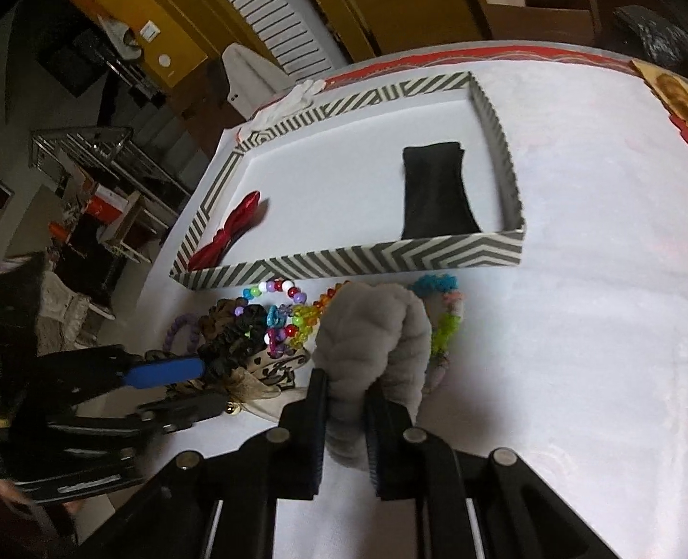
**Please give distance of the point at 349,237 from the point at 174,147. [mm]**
2775

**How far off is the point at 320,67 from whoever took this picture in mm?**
906

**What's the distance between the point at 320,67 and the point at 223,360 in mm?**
1127

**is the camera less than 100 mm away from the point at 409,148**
Nope.

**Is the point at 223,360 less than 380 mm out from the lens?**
Yep.

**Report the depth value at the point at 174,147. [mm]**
2190

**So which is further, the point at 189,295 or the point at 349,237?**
point at 189,295

